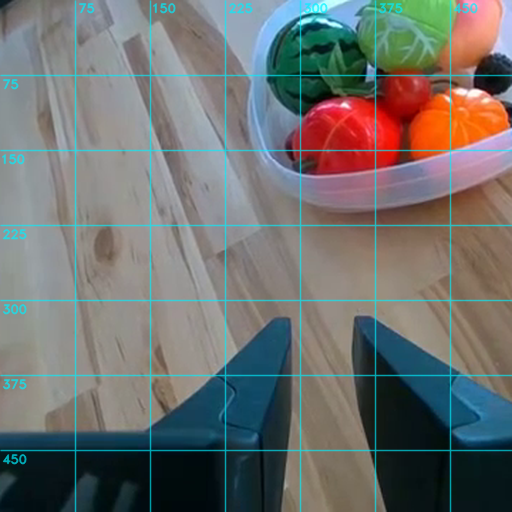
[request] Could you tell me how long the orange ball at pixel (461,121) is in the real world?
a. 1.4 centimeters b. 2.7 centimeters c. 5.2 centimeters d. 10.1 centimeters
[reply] c
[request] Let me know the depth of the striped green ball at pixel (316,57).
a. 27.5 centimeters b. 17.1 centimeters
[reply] a
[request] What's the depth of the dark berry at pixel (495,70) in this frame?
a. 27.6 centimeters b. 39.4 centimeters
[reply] a
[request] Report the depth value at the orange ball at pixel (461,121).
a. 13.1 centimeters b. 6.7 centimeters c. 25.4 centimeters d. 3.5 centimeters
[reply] c
